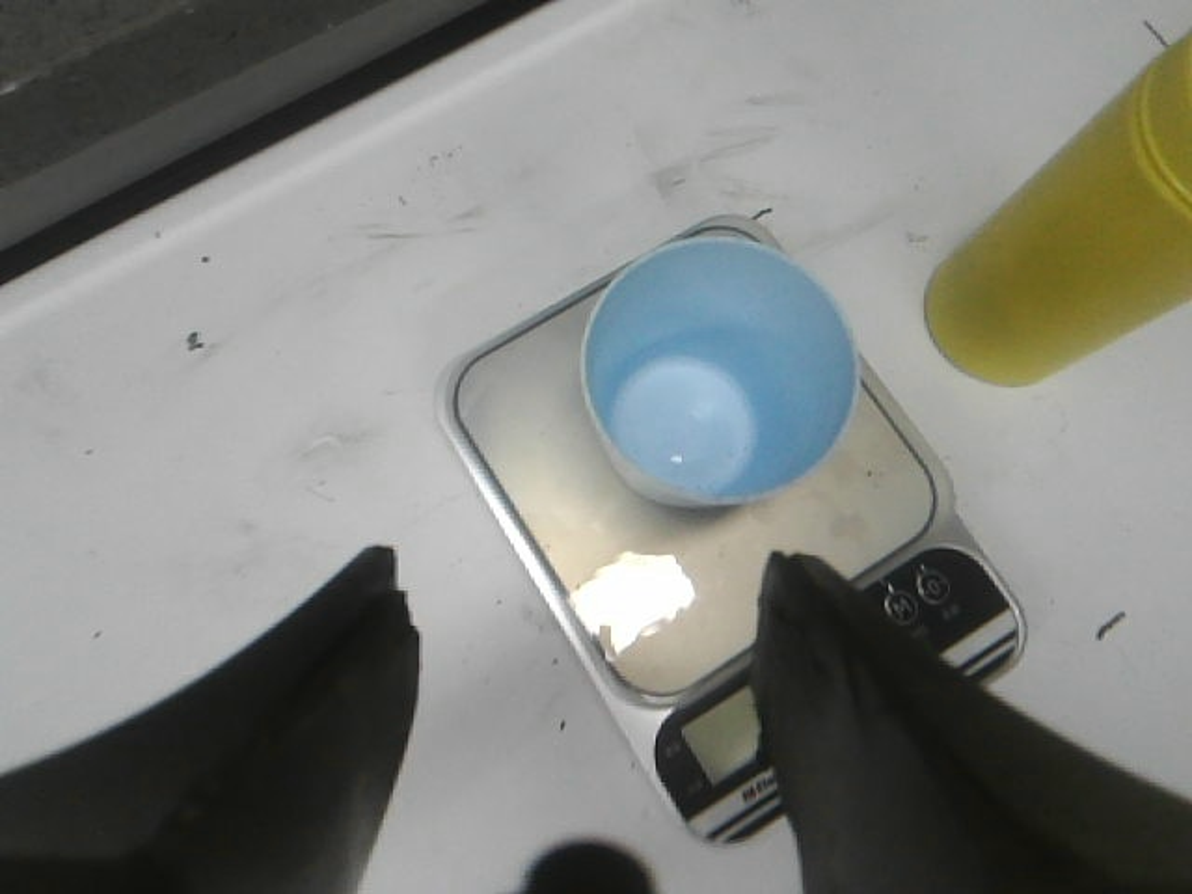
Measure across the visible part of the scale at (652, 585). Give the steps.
Real span ≈ 14.4 cm
Opposite edges: (560, 623), (907, 419)
Span in the image = √((907 − 560)² + (623 − 419)²) = 403 px
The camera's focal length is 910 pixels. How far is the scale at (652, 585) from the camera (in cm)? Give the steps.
Depth = focal length × real span ÷ span in the image = 910 × 14.4 ÷ 403 = 32.5 cm
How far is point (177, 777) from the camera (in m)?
0.067
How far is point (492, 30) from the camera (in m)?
0.409
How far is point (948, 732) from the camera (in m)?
0.075
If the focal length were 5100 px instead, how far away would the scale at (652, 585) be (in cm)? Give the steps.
Depth = focal length × real span ÷ span in the image = 5100 × 14.4 ÷ 403 = 182.2 cm
